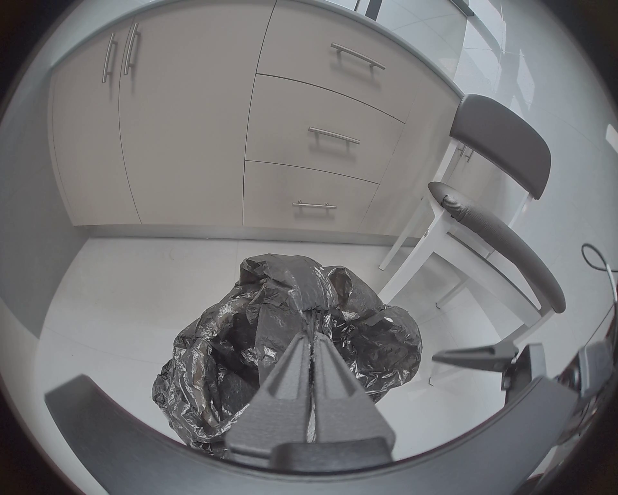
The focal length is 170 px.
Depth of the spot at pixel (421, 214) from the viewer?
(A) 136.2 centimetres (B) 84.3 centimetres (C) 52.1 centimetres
(C) 52.1 centimetres
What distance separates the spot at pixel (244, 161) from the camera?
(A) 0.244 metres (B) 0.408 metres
(B) 0.408 metres
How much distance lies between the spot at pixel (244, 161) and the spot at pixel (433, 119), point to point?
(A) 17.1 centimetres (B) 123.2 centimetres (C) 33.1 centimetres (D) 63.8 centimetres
(D) 63.8 centimetres
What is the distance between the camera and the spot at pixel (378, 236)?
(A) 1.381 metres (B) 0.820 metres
(B) 0.820 metres
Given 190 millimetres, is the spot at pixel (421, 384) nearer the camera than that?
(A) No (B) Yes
(A) No
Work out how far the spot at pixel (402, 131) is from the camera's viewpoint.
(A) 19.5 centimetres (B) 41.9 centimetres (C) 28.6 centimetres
(B) 41.9 centimetres
